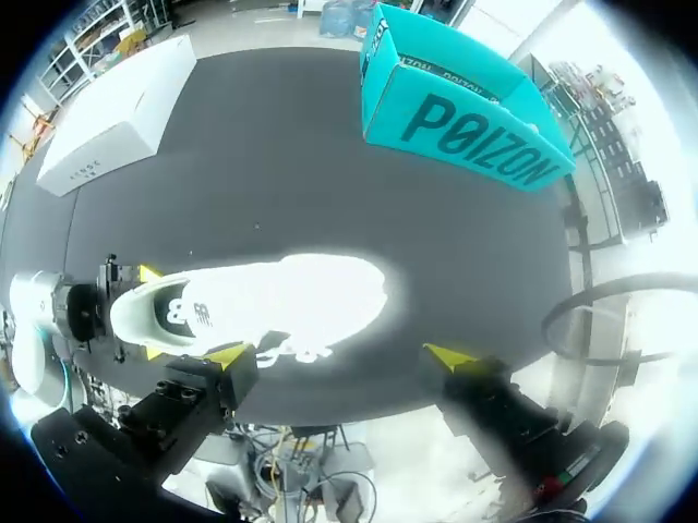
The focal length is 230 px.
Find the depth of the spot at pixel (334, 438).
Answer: 83.0 centimetres
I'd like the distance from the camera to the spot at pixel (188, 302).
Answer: 20.6 centimetres
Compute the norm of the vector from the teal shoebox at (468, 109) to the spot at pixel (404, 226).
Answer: 18.9 centimetres
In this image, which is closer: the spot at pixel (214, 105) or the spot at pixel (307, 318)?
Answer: The spot at pixel (307, 318)
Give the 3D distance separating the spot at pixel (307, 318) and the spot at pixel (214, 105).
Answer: 39.0 centimetres
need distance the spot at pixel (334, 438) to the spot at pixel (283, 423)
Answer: 82.4 centimetres
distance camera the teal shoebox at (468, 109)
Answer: 21.0 centimetres
